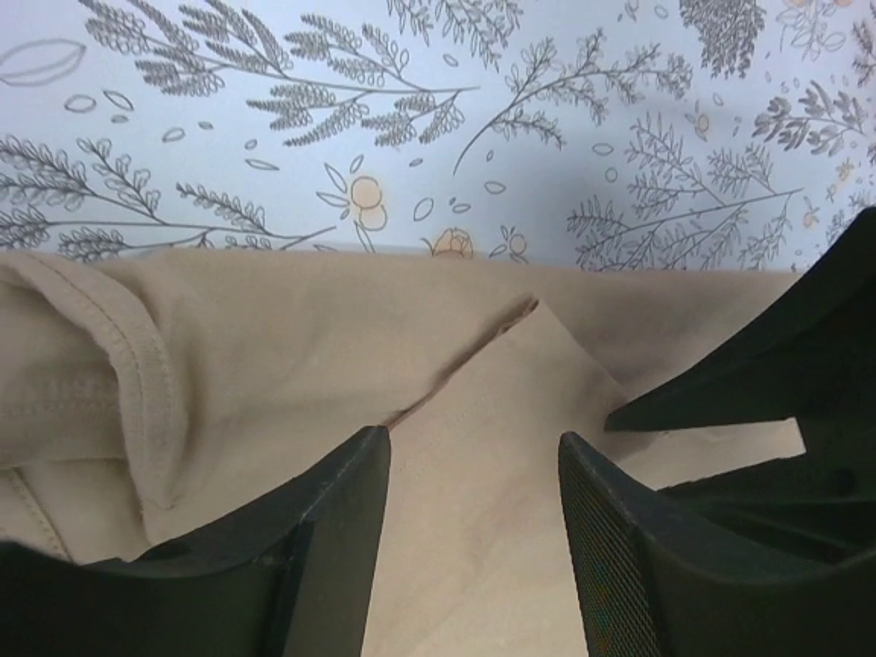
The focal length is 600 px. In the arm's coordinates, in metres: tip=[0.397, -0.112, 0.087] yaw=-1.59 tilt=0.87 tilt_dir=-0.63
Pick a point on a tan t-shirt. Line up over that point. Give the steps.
Tan t-shirt: pixel (306, 350)
Where the gripper would land: (364, 392)
Error right in the picture ≈ -0.020 m
Error up in the picture ≈ 0.017 m
Picture right, in the arm's axes = (cos(yaw), sin(yaw)) = (cos(-1.59), sin(-1.59)) = (-0.019, -1.000)
Picture up, in the arm's axes = (-sin(yaw), cos(yaw)) = (1.000, -0.019)
Move = error right × picture right + error up × picture up = -0.020 × (-0.019, -1.000) + 0.017 × (1.000, -0.019) = (0.017, 0.020) m
Target = tip + move = (0.397, -0.112) + (0.017, 0.020) = (0.414, -0.092) m
Length of the move = √(0.017² + 0.020²) = 0.026 m
Lined up to begin with (within 0.02 m)? 0.026 ≥ 0.02, so no
